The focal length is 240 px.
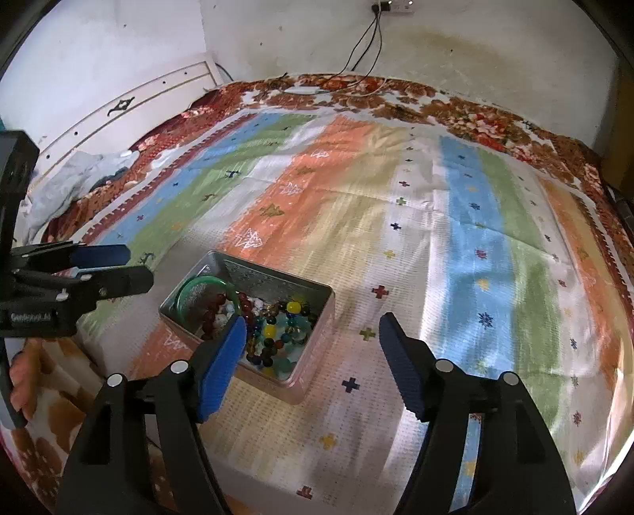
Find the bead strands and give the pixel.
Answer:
(274, 329)

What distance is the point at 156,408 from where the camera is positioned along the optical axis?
0.050 metres

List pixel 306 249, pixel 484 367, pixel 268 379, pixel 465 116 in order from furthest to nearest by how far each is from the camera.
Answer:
pixel 465 116 > pixel 306 249 > pixel 484 367 > pixel 268 379

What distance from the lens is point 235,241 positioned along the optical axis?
0.332 m

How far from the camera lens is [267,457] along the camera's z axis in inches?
6.07

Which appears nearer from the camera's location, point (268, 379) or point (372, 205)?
point (268, 379)

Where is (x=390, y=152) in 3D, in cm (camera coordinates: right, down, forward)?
(16.7, -24.2, 49.5)

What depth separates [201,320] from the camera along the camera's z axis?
0.810 ft

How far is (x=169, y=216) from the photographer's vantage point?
0.382 m

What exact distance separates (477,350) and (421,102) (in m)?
0.867

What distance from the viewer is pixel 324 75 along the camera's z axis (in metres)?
0.865

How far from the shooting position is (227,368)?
86mm

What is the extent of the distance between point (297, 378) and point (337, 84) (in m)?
1.065

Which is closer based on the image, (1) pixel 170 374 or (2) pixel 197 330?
(1) pixel 170 374

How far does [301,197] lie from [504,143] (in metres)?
0.740

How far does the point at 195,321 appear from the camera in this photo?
0.774 feet

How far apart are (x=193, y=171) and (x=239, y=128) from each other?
0.260 meters

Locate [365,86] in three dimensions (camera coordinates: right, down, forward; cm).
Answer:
(20.1, -70.7, 79.8)
